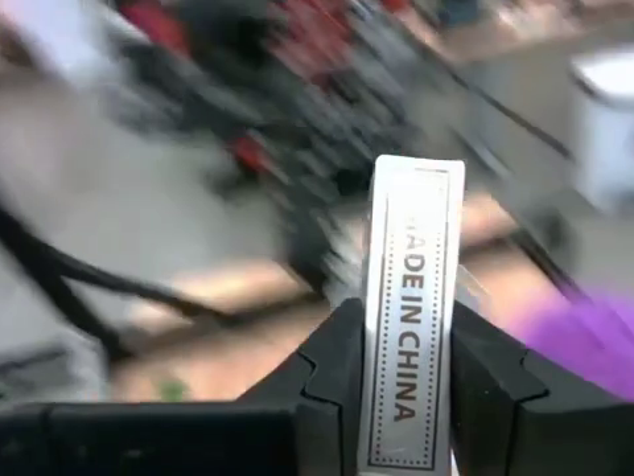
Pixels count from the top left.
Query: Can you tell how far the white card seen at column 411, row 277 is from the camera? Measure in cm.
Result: Approximately 8.7 centimetres
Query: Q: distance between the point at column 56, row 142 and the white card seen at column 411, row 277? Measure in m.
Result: Approximately 4.949 metres
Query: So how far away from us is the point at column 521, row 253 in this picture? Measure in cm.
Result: Approximately 70.8 centimetres
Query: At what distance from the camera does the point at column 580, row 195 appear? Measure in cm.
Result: Approximately 204.7 centimetres
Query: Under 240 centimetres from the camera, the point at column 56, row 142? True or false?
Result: False
